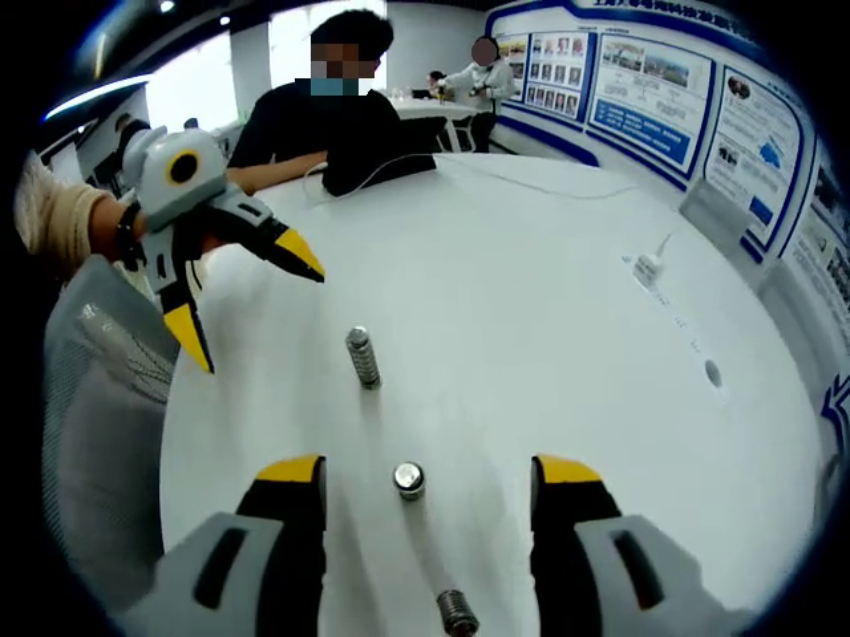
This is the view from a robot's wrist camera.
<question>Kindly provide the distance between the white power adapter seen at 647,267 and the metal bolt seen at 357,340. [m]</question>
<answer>0.359</answer>
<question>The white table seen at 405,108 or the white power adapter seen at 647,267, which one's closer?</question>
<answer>white power adapter</answer>
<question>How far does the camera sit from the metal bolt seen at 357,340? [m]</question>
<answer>0.161</answer>
